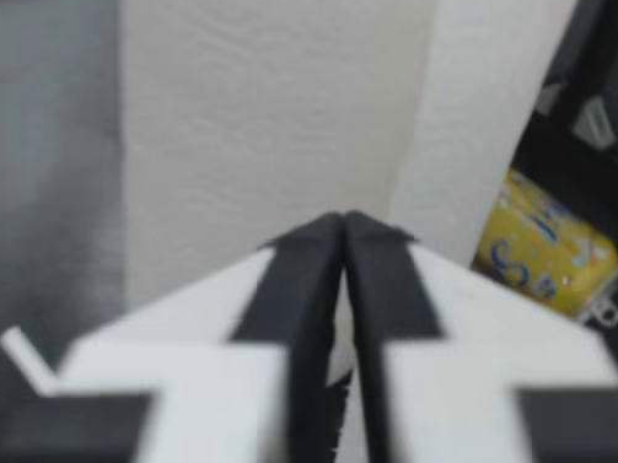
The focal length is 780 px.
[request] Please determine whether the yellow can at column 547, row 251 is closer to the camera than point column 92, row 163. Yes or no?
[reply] yes
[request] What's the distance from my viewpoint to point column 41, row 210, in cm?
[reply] About 50 centimetres.
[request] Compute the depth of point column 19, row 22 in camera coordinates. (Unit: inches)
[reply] It's 26 inches away.
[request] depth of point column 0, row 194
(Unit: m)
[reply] Maybe 0.51 metres.
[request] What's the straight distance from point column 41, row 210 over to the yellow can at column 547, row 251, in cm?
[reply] Estimated: 31 centimetres.
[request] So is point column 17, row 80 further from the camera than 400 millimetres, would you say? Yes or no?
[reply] yes
